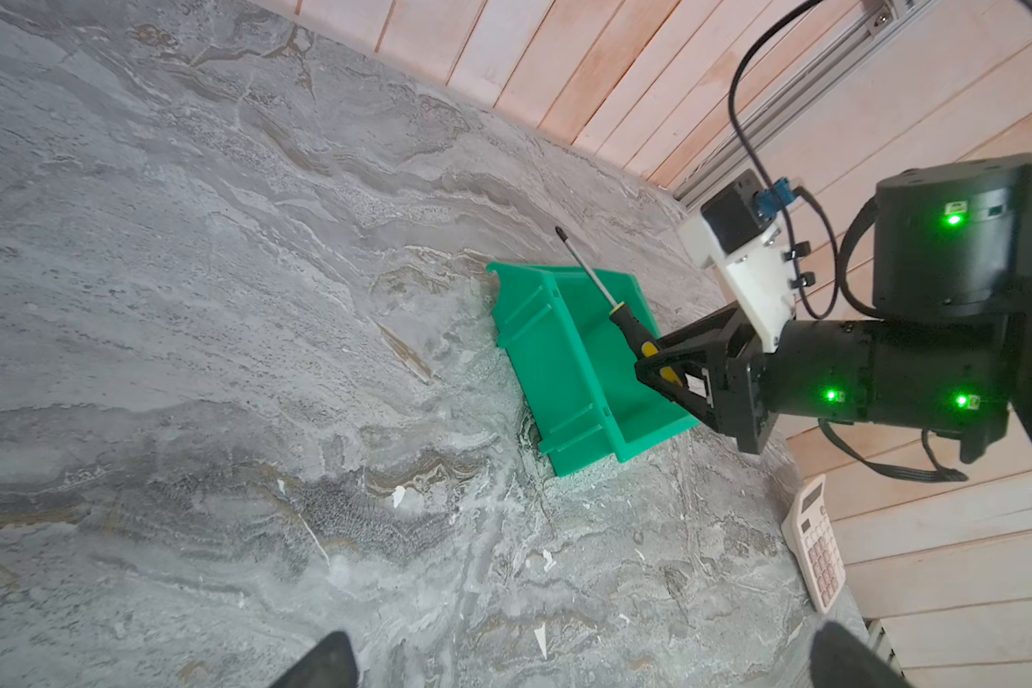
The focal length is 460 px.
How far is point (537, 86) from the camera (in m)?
0.553
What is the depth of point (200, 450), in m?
0.227
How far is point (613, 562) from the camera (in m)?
0.381
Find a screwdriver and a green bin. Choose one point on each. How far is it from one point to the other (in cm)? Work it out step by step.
Screwdriver: pixel (644, 344), depth ≈ 35.2 cm
Green bin: pixel (598, 415), depth ≈ 32.6 cm
Gap across the image ≈ 6.1 cm
Depth gap = 35.2 − 32.6 = 2.6 cm
Total distance = √(gap across the image² + depth gap²) = √(6.1² + 2.6²) = 6.6 cm
